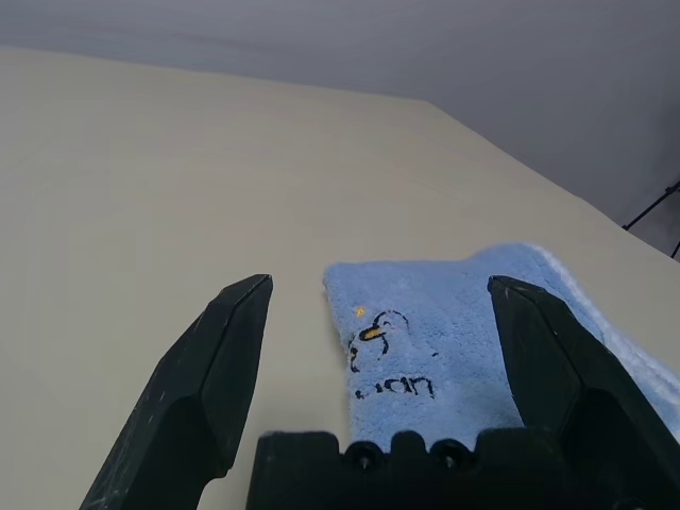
- how far away is point [625, 432] from the camera in this shot
(in mm) Reply in plain English.
- It's 71 mm away.
- Where along the depth axis is point [642, 443], counting from the camera? (in mm) Reply in plain English.
- Looks like 67 mm.
- Seen from the camera, which is farther off, point [94, 452] or point [430, 460]? Reply in plain English.
- Point [94, 452] is further away.
- Give the depth of point [578, 412] relative to the camera. (in mm) Reply in plain English.
- It's 79 mm away.
- distance from point [585, 367] to point [625, 432]? (in mm) Reply in plain English.
- Somewhere around 13 mm.
